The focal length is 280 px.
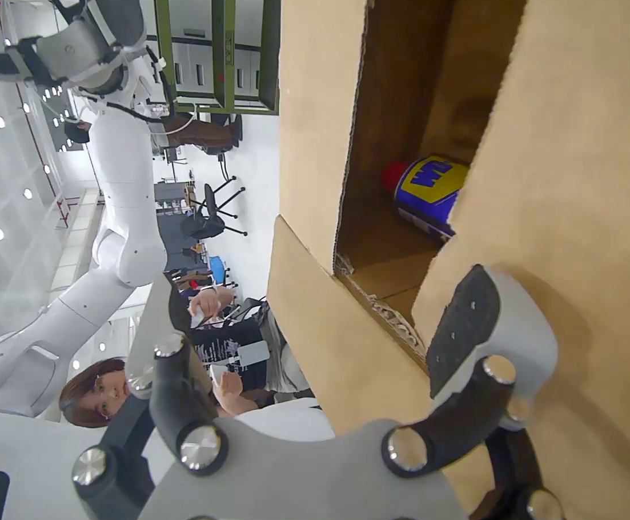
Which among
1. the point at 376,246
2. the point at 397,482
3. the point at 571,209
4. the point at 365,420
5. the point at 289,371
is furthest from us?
the point at 289,371

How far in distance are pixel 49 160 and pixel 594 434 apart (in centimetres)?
729.7

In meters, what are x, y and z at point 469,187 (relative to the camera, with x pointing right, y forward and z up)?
(0.057, 0.100, 0.027)

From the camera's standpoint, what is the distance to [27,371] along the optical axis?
41.5 centimetres

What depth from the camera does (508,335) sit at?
0.231ft

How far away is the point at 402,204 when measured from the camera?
24.8cm

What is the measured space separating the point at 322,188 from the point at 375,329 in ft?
0.33

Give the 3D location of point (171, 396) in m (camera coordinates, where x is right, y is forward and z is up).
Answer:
(-0.037, 0.068, -0.035)

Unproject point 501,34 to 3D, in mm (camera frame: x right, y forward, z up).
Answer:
(144, 196, 176)

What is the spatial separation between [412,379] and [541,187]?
0.353 ft

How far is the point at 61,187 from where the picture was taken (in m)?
5.11

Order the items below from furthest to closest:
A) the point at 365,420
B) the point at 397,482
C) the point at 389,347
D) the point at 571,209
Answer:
the point at 365,420, the point at 389,347, the point at 571,209, the point at 397,482

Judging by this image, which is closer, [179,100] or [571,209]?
[571,209]

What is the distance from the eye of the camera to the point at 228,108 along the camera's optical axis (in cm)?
157.8

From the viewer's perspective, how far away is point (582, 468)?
7.9cm

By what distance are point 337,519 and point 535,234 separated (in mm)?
93

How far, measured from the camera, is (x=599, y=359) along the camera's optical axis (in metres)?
0.07

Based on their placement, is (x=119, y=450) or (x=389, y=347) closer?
(x=119, y=450)

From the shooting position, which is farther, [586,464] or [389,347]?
[389,347]

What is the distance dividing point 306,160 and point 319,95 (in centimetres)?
4.6

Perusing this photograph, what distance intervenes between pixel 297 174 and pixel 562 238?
0.18 m

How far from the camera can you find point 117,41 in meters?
0.23

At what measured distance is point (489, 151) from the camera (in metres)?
0.09
